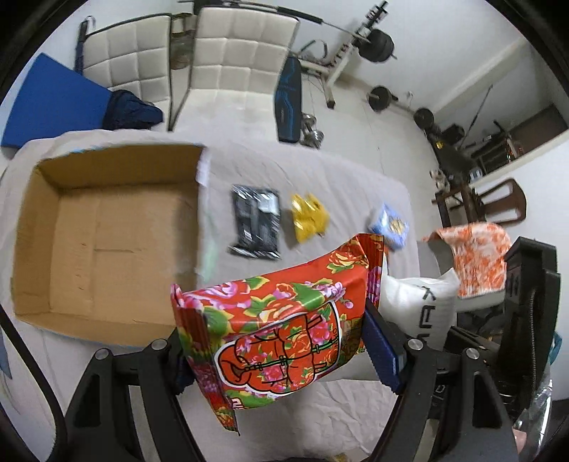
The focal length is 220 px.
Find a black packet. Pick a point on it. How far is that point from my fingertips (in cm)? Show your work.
Where the fingertips would meet: pixel (284, 298), depth ≈ 13.1 cm
Black packet: pixel (255, 222), depth ≈ 36.7 cm
Ahead = object depth − fingertip depth = 36.7 − 13.1 = 23.6 cm
Right of the fingertips ≈ -5.0 cm
Down from the fingertips ≈ -6.6 cm
Straight-line distance = √(ahead² + right² + down²) = √(23.6² + (-5.0)² + (-6.6)²) = 25.0 cm
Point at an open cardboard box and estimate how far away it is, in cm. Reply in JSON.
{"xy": [107, 235], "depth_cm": 28.0}
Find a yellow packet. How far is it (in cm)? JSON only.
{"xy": [308, 217], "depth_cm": 36.3}
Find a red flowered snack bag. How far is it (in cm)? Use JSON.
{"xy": [281, 327], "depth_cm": 8.0}
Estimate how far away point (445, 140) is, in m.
2.248
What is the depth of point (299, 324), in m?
0.083
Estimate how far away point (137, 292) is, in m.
0.281
